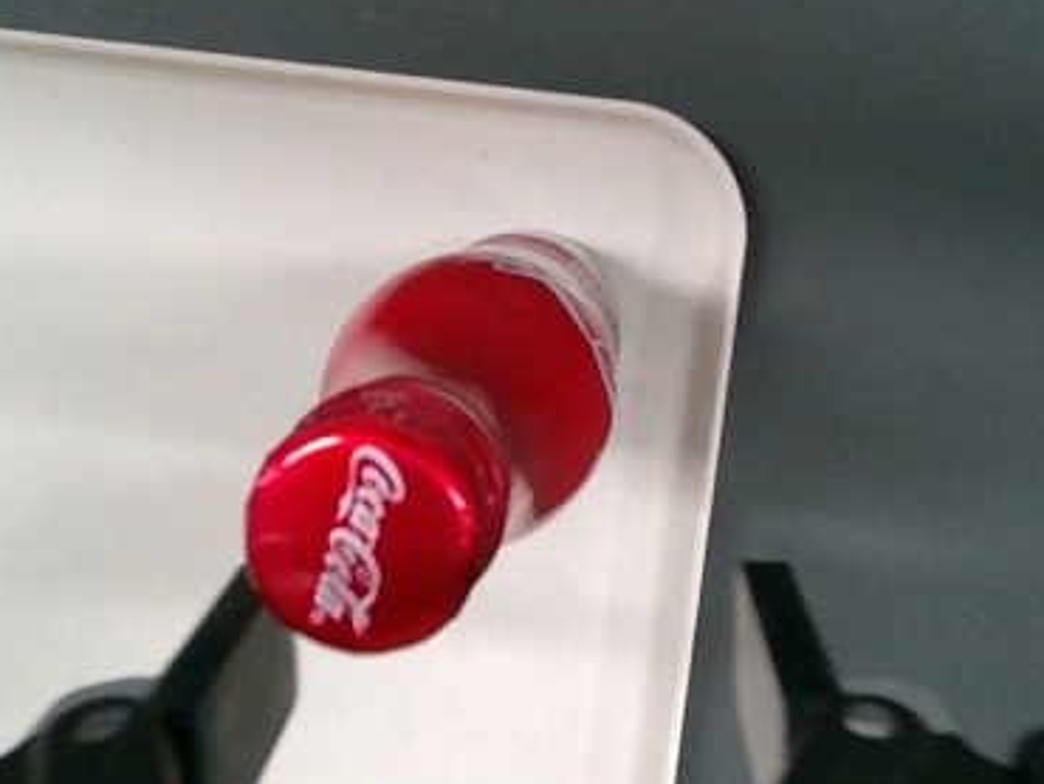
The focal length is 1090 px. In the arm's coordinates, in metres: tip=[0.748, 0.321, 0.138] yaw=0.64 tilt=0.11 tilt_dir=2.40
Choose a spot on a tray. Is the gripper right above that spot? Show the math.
Tray: at (1, 291)
Where the gripper would land: (550, 415)
Gap right in the image ≈ -0.156 m
Gap up in the image ≈ 0.037 m
Image right, in the arm's axes = (cos(yaw), sin(yaw)) = (cos(0.64), sin(0.64)) = (0.802, 0.597)
Image up, in the arm's axes = (-sin(yaw), cos(yaw)) = (-0.597, 0.802)
Move = gap right × image right + gap up × image up = -0.156 × (0.802, 0.597) + 0.037 × (-0.597, 0.802) = (-0.147, -0.063) m
Target = tip + move = (0.748, 0.321) + (-0.147, -0.063) = (0.601, 0.258) m
Distance to move = √((-0.147)² + (-0.063)²) = 0.160 m
Lined up (within 0.02 m)? 0.160 ≥ 0.02, so no
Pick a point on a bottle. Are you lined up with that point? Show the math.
Bottle: at (458, 424)
Where the gripper would land: (550, 415)
Gap right in the image ≈ -0.002 m
Gap up in the image ≈ 0.031 m
Image right, in the arm's axes = (cos(yaw), sin(yaw)) = (cos(0.64), sin(0.64)) = (0.802, 0.597)
Image up, in the arm's axes = (-sin(yaw), cos(yaw)) = (-0.597, 0.802)
Move = gap right × image right + gap up × image up = -0.002 × (0.802, 0.597) + 0.031 × (-0.597, 0.802) = (-0.020, 0.024) m
Target = tip + move = (0.748, 0.321) + (-0.020, 0.024) = (0.728, 0.345) m
Distance to move = √((-0.020)² + 0.024²) = 0.031 m
Lined up (within 0.02 m)? 0.031 ≥ 0.02, so no
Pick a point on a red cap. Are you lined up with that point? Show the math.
Red cap: at (376, 503)
Where the gripper would land: (550, 415)
Gap right in the image ≈ -0.009 m
Gap up in the image ≈ 0.024 m (measured parallel to the ground, though from here the point appears below the landing spot)
Image right, in the arm's axes = (cos(yaw), sin(yaw)) = (cos(0.64), sin(0.64)) = (0.802, 0.597)
Image up, in the arm's axes = (-sin(yaw), cos(yaw)) = (-0.597, 0.802)
Move = gap right × image right + gap up × image up = -0.009 × (0.802, 0.597) + 0.024 × (-0.597, 0.802) = (-0.022, 0.014) m
Target = tip + move = (0.748, 0.321) + (-0.022, 0.014) = (0.726, 0.335) m
Distance to move = √((-0.022)² + 0.014²) = 0.026 m
Lined up (within 0.02 m)? 0.026 ≥ 0.02, so no
